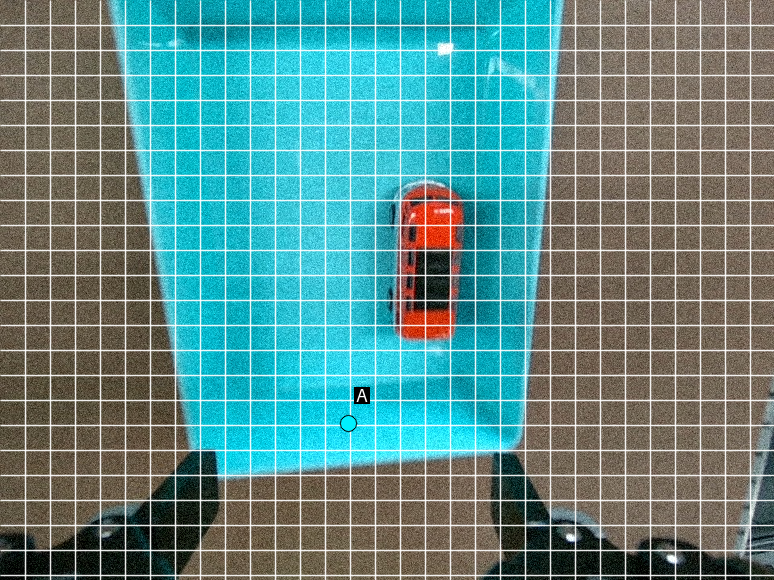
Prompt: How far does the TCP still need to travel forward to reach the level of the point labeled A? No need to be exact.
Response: About 0.22 meters.

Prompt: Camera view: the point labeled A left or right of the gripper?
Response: I'm going with left.

